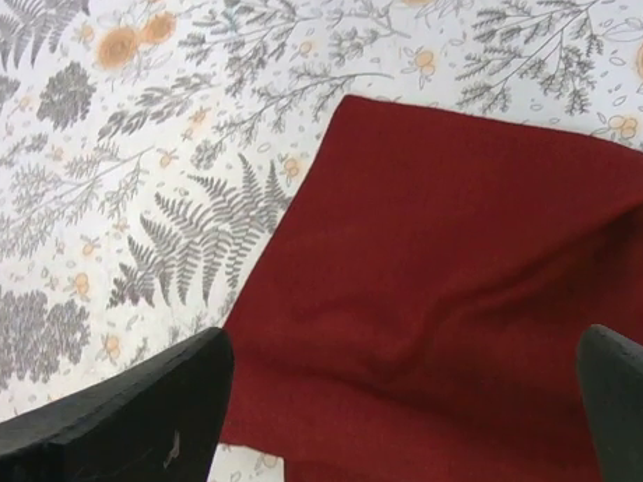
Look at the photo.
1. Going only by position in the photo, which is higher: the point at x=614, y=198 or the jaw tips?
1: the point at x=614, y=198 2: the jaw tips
1
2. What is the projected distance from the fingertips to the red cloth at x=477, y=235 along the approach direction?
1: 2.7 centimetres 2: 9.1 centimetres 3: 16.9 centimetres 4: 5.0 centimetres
3
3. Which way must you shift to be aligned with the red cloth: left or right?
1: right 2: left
1
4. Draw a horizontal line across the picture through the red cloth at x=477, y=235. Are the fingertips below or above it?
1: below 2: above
1
